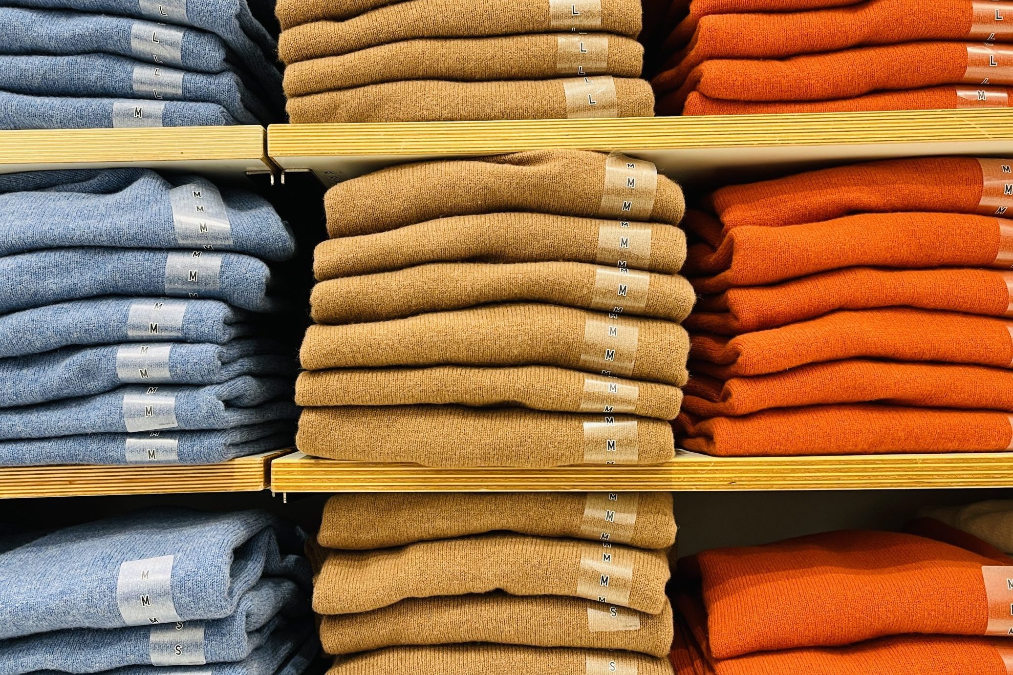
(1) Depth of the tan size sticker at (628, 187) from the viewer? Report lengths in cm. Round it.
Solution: 56
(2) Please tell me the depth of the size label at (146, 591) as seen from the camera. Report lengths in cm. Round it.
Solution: 53
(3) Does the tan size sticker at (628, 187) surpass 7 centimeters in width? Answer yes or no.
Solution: no
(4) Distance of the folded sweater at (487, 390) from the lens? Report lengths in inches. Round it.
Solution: 21
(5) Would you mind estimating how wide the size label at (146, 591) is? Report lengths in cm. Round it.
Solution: 4
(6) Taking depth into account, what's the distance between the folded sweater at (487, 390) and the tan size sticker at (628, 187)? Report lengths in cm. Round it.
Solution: 20
